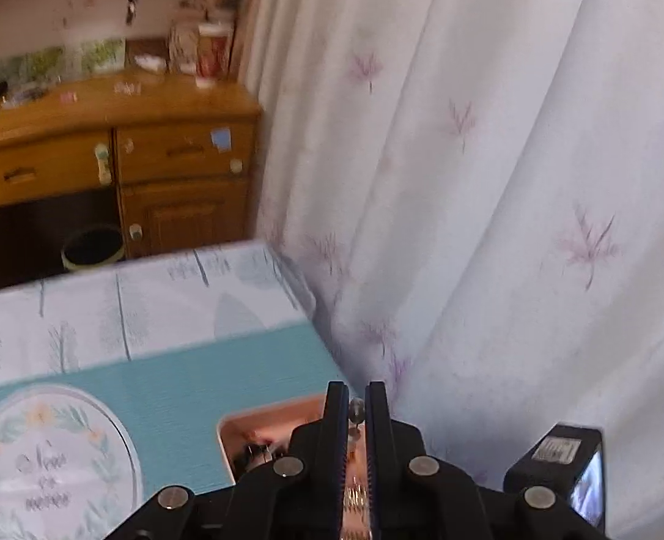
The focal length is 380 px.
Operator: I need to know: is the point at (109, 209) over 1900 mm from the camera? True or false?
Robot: false
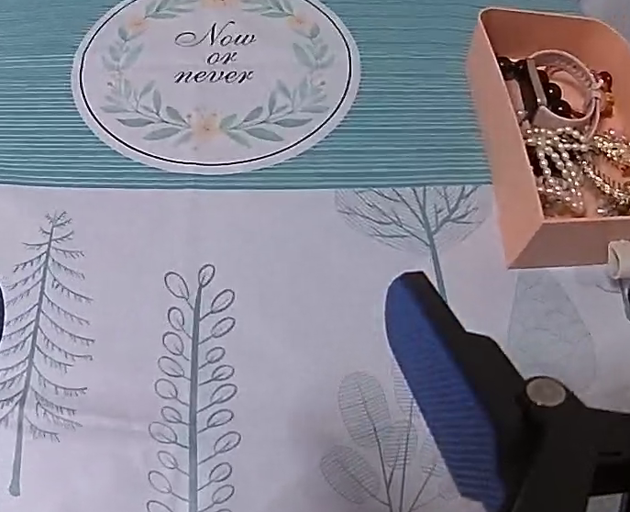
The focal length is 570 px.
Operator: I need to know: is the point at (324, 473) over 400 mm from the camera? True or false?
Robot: false
